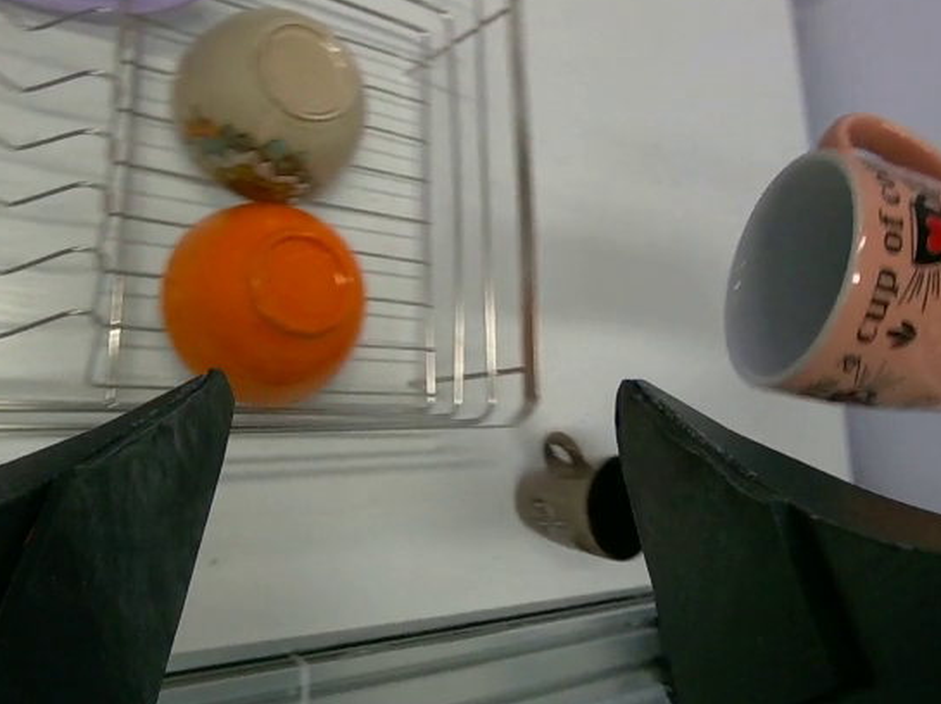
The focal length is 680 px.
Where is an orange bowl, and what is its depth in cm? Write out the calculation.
Position in the image: (265, 301)
Opposite edges: (177, 245), (347, 353)
Size in pixels = sqrt((347 - 177)^2 + (353 - 245)^2) = 201 px
Physical size: about 10.6 cm
Distance = focal length * physical size / size in pixels = 680 * 10.6 / 201 = 35.9 cm
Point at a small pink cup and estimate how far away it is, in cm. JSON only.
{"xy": [867, 283], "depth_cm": 15.7}
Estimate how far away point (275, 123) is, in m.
0.355
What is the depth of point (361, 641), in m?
0.417
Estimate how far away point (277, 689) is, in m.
0.382
